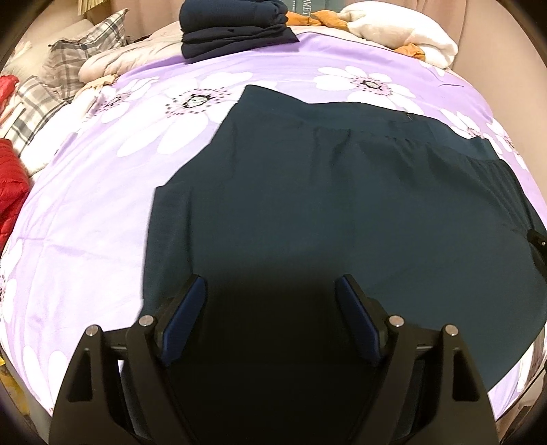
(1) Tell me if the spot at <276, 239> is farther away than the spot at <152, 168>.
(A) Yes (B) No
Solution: B
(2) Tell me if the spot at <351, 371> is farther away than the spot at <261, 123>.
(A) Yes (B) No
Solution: B
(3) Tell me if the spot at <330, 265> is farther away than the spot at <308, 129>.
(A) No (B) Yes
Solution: A
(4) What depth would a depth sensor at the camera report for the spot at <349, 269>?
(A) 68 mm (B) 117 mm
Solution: B
